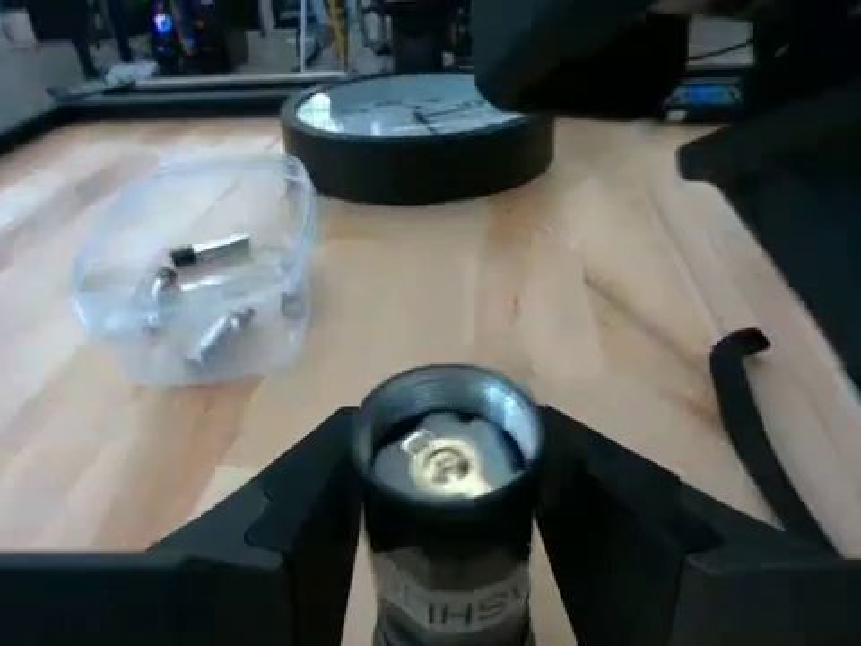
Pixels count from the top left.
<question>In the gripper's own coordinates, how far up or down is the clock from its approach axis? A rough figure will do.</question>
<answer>0.04 m up</answer>
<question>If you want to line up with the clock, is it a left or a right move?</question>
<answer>left</answer>
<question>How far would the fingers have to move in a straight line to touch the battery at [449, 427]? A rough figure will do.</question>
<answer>approx. 0.02 m</answer>
